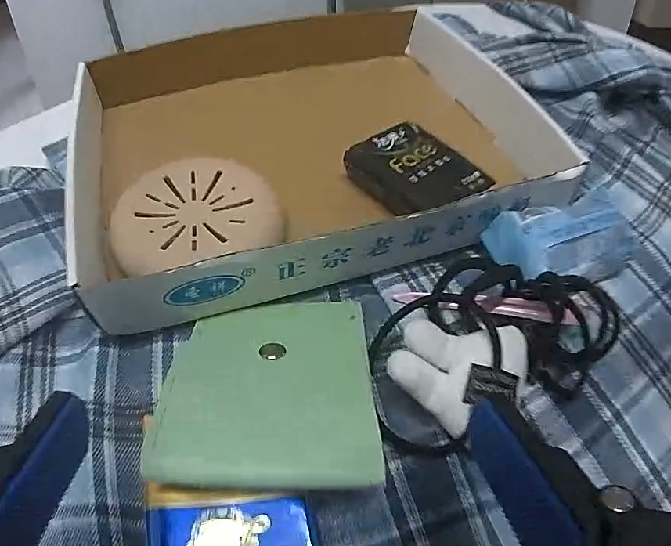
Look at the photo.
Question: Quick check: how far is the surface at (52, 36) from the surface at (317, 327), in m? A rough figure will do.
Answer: 1.27 meters.

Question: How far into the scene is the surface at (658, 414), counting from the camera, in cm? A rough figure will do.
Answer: 17 centimeters.

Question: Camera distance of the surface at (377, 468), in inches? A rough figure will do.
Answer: 5 inches.

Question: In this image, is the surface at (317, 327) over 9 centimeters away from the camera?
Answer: Yes.

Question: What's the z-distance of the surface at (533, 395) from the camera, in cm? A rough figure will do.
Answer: 18 centimeters.

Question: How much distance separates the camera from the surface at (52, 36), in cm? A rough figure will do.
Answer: 100 centimeters.

